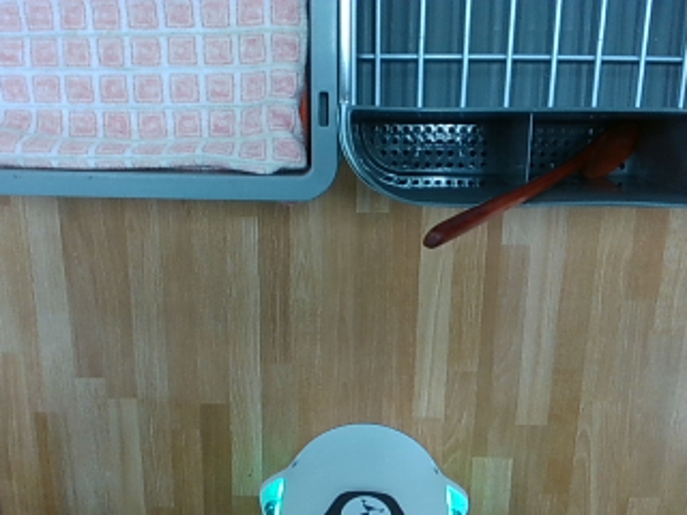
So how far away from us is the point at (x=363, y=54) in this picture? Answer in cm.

46 centimetres.

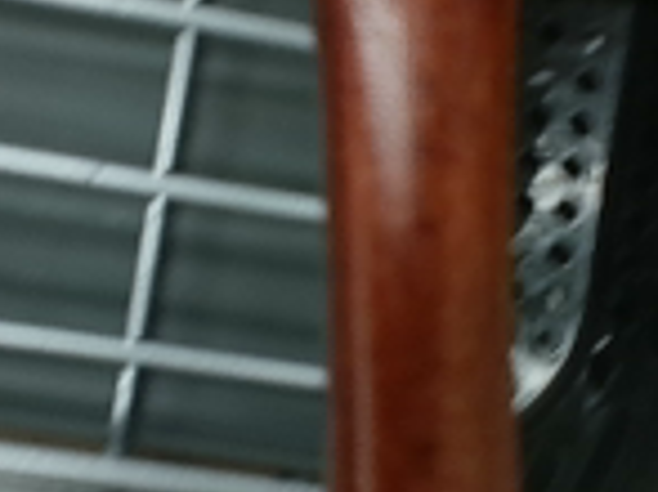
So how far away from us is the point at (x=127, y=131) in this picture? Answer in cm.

26 centimetres.

